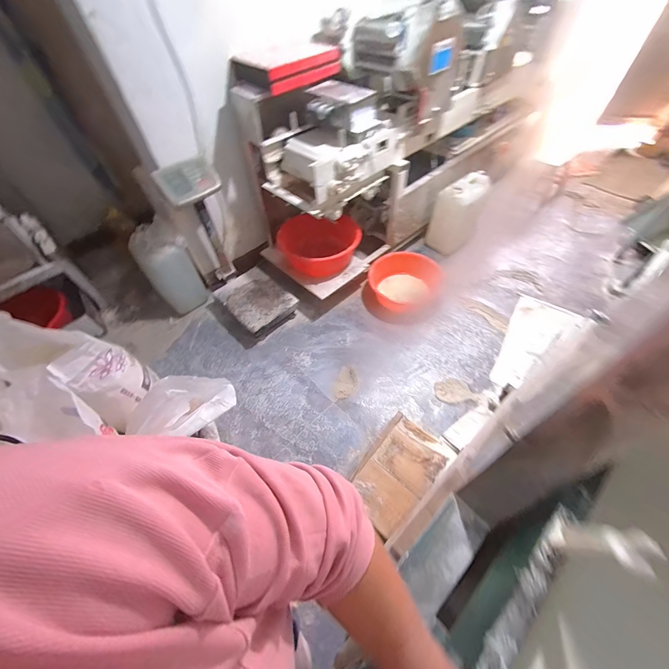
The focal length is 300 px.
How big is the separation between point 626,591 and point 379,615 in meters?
0.52

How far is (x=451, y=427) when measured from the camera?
4.769 ft

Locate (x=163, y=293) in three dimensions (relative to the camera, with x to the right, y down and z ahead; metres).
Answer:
(-1.083, -0.262, 1.899)

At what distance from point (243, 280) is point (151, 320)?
0.63m

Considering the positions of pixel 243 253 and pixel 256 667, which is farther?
pixel 243 253

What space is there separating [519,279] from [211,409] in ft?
6.93

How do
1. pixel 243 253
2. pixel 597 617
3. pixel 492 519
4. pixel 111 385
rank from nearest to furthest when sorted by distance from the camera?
pixel 597 617, pixel 492 519, pixel 111 385, pixel 243 253

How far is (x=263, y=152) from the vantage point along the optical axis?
4.915 feet

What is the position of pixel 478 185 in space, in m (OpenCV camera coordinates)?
(0.927, -0.962, 1.935)

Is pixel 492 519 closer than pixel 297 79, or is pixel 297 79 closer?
pixel 492 519

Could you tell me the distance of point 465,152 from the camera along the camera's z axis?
2.05 metres

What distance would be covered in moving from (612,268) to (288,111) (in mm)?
2344

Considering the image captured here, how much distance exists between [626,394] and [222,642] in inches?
21.83

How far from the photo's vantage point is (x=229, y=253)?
195.6 centimetres

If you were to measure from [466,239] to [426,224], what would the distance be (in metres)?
0.36

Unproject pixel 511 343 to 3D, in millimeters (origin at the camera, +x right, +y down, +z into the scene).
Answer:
(1017, 49, 1728)

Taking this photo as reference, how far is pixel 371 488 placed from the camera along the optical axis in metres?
1.24

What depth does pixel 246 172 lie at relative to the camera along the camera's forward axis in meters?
1.66

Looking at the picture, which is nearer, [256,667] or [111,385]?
[256,667]

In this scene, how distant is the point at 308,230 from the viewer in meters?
1.97

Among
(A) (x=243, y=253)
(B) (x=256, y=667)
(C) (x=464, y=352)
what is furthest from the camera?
(A) (x=243, y=253)

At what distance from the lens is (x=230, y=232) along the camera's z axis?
74.44 inches

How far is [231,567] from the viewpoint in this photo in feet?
0.52
